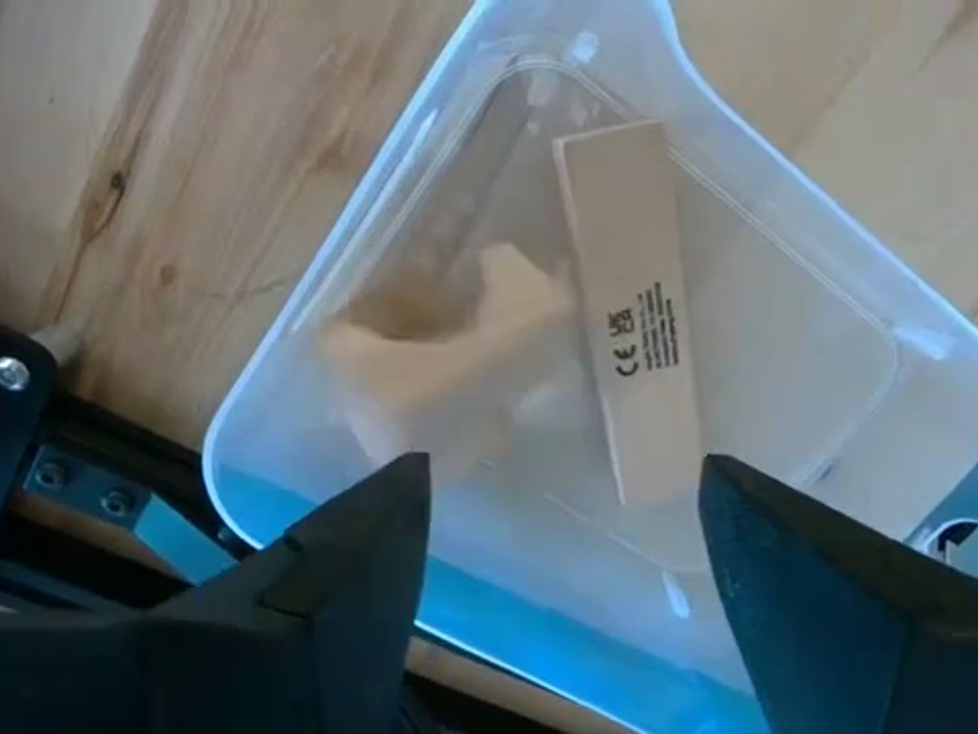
Calculate the gripper-frame translation, excluding approach, that aligns the gripper with the pale wooden block at (614, 162). Answer in centimetres. Tell me briefly.
Go 1.7 cm right and 4.8 cm up.

Given the gripper's current pointing direction, how far ahead of the fingertips is the pale wooden block at (614, 162), in centimetres? Tell me briefly.
Roughly 9.7 cm.

